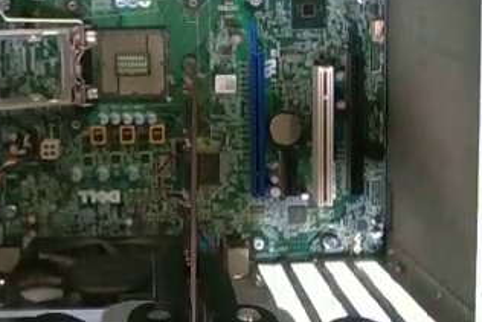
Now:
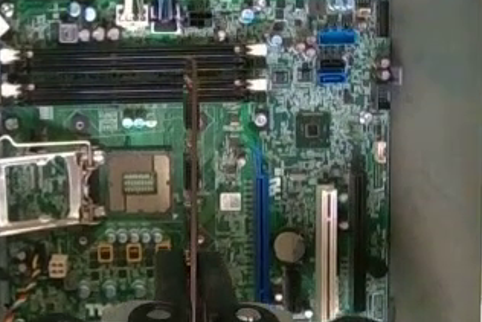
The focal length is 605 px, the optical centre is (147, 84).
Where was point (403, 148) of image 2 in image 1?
[400, 23]
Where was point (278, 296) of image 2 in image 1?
[274, 179]
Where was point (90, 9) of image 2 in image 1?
out of view
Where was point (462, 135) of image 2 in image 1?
out of view
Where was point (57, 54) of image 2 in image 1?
out of view
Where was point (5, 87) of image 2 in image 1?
out of view
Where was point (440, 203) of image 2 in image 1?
[437, 60]
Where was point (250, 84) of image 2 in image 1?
out of view
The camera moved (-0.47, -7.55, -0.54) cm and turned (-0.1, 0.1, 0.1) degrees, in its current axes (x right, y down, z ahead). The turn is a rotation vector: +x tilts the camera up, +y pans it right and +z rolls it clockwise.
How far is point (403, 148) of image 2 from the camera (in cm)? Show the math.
Match in image 1: (400, 23)
Lens distortion: small
Corrected for the turn = (400, 23) rotated by (0.1, -0.1, -0.1) degrees = (399, 22)
Shift in y = 22 - 148 = -126 px
Pixels from centre = 22 - 84 = -62 px
Depth = (focal length * move down - pixels from centre * move ahead) / shift = (605 * (-7.55) - (-62) * (-0.54)) / (-126) = (-4567.75 - 33.48) / (-126) = -4601.23 / (-126) = 36.5 cm
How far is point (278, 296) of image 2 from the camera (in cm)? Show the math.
Match in image 1: (274, 179)
Lens distortion: small
Corrected for the turn = (274, 179) rotated by (0.1, -0.1, -0.1) degrees = (273, 178)
Shift in y = 178 - 296 = -118 px
Pixels from centre = 178 - 84 = 94 px
Depth = (focal length * move down - pixels from centre * move ahead) / shift = (605 * (-7.55) - 94 * (-0.54)) / (-118) = (-4567.75 - (-50.76)) / (-118) = -4516.99 / (-118) = 38.3 cm
